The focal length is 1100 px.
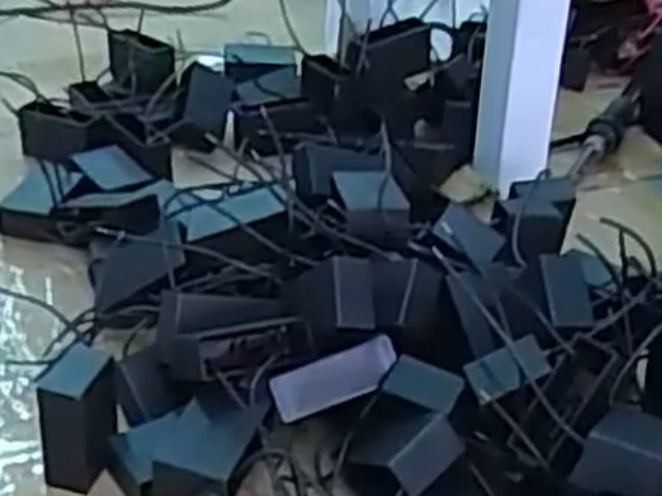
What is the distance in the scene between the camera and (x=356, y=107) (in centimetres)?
66.3

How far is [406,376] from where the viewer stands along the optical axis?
1.347 ft

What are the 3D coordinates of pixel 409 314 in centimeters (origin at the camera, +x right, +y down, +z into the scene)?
(3.1, 2.6, 43.3)

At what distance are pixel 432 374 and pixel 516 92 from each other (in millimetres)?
238

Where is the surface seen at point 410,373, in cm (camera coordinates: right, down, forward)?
(3.0, 4.7, 41.2)

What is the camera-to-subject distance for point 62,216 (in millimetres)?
564

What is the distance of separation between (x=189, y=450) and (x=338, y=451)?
0.060 meters

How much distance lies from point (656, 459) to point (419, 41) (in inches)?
13.87

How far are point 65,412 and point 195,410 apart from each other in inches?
1.83

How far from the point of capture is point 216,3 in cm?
88.9

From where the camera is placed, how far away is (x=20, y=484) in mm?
414

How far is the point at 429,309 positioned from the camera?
0.436 metres

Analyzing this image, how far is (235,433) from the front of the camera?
0.395m

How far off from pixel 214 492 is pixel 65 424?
0.062 m

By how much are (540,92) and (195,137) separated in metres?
0.198

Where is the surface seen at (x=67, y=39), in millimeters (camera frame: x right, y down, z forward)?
(-183, -144, 782)

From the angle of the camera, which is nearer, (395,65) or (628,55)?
(395,65)

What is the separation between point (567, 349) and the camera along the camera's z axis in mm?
388

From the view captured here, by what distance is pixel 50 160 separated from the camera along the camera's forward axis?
64.2 centimetres
